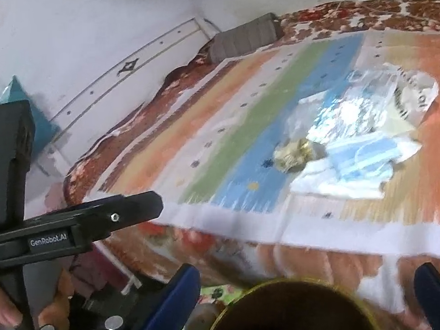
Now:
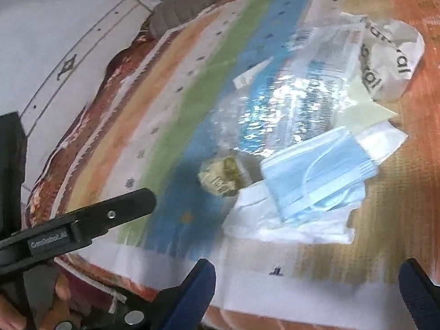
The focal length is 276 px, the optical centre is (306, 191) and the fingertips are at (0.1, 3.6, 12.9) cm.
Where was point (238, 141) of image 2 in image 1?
[310, 131]
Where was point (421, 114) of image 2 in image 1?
[432, 134]
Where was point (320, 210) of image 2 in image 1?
[365, 172]
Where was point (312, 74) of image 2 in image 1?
[365, 96]
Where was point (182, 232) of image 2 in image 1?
[248, 195]
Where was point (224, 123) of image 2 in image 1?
[299, 120]
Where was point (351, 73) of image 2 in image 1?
[389, 99]
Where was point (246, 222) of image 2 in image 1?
[309, 182]
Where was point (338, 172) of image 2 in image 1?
[379, 151]
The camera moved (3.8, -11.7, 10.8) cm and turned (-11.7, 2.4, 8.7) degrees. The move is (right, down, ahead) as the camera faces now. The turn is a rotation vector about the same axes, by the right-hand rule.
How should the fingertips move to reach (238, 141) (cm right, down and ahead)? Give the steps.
Same point in image 1: (310, 131)
Lens distortion: small
Without the rotation = (310, 131) rotated by (11.7, -2.4, -8.7) degrees = (284, 69)
Disparity in y = 69 − 141 = -72 px
Pixels from centre = 69 − 191 = -122 px
Depth = (focal length × move down − pixels from centre × move ahead) ÷ disparity = (276 × (-11.7) − (-122) × 10.8) ÷ (-72) = (-3229.2 − (-1317.6)) ÷ (-72) = -1911.6 ÷ (-72) = 26.5 cm
Right of the camera ≈ -6.8 cm
Down from the camera ≈ -4.9 cm
From the fingertips = (right, down, depth) − fingertips = (-6.8, -4.9, 26.5) − (0.1, 3.6, 12.9) = (-6.9, -8.5, 13.6) cm
If I closed now, would that point be between the fingertips? no
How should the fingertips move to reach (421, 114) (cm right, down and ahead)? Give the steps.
Same point in image 1: (432, 134)
Lens distortion: large, but it has little effect on this depth
Without the rotation = (432, 134) rotated by (11.7, -2.4, -8.7) degrees = (412, 54)
Disparity in y = 54 − 114 = -60 px
Pixels from centre = 54 − 191 = -137 px
Depth = (focal length × move down − pixels from centre × move ahead) ÷ disparity = (276 × (-11.7) − (-137) × 10.8) ÷ (-60) = (-3229.2 − (-1479.6)) ÷ (-60) = -1749.6 ÷ (-60) = 29.2 cm
Right of the camera ≈ 13.3 cm
Down from the camera ≈ -8.9 cm
From the fingertips = (right, down, depth) − fingertips = (13.3, -8.9, 29.2) − (0.1, 3.6, 12.9) = (13.2, -12.5, 16.3) cm
If I closed now, would that point be between the fingertips? no
